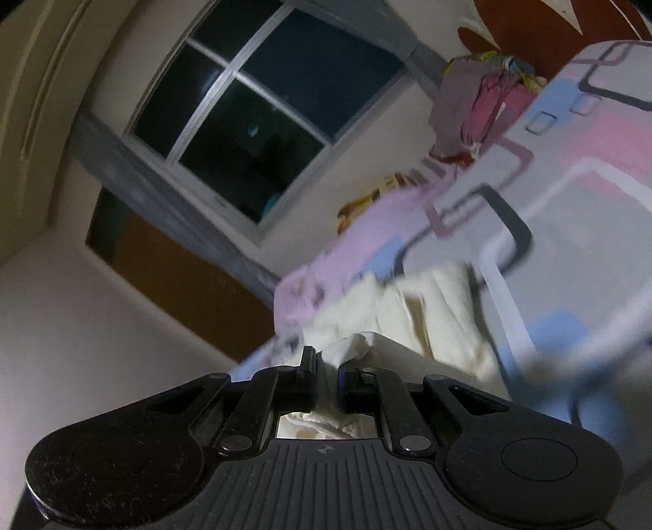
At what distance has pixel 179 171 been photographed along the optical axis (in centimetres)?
199.2

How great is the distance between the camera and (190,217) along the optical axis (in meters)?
2.010

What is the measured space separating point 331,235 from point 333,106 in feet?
2.953

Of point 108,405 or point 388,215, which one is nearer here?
point 388,215

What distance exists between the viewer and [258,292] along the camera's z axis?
2256mm

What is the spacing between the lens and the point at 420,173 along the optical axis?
1.638 meters

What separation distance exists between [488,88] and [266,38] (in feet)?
4.645

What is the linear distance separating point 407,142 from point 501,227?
1.594 metres

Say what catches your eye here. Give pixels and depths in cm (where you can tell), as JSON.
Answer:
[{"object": "brown door", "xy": [179, 281], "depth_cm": 239.0}, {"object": "patterned bed", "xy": [579, 171]}]

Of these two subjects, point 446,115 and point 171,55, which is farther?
point 171,55

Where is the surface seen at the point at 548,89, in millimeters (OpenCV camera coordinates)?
(510, -441, 452)

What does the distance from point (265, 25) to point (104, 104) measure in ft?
4.619

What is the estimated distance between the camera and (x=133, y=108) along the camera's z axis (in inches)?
65.65

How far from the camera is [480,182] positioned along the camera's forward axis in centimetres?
52.0

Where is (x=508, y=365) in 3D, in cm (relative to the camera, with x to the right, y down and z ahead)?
(18.8, 8.8, 26.8)

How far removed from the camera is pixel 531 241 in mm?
335

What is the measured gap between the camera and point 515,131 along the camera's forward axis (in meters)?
0.500

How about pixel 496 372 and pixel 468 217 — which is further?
pixel 468 217
